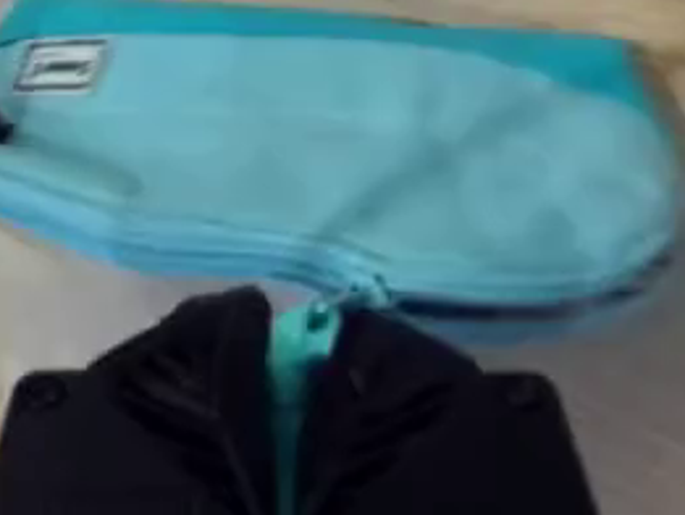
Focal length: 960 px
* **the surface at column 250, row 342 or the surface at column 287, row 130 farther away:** The surface at column 287, row 130
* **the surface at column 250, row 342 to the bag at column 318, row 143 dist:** 3.2 inches
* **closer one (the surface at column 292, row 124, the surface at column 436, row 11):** The surface at column 292, row 124
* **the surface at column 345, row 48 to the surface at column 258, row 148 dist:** 1.5 inches
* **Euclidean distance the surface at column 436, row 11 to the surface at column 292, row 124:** 3.0 inches
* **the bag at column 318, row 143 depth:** 9.6 inches
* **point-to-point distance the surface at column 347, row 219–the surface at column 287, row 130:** 1.6 inches
